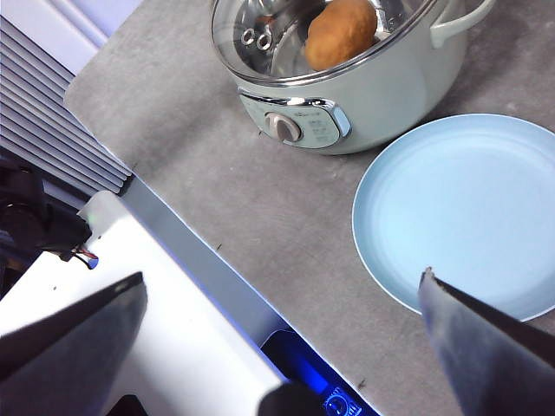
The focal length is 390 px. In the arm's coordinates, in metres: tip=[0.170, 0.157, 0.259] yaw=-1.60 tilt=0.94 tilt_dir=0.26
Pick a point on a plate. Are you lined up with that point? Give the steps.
Plate: pixel (460, 212)
Where the gripper would land, going straight down: (386, 372)
Offset right in the image ≈ 0.085 m
Offset up in the image ≈ 0.133 m
Image right, in the arm's axes = (cos(yaw), sin(yaw)) = (cos(-1.60), sin(-1.60)) = (-0.029, -1.000)
Image up, in the arm's axes = (-sin(yaw), cos(yaw)) = (1.000, -0.029)
Move = offset right · image right + offset up · image up = 0.085 · (-0.029, -1.000) + 0.133 · (1.000, -0.029) = (0.131, -0.089) m
Goal = tip + move = (0.170, 0.157) + (0.131, -0.089) = (0.301, 0.068) m
Distance to move = √(0.131² + (-0.089)²) = 0.158 m
Lined up (within 0.02 m)? 0.158 ≥ 0.02, so no
